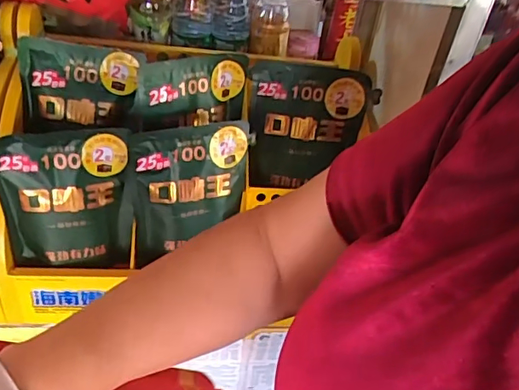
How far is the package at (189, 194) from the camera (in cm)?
62.8
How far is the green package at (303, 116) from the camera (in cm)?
67.3
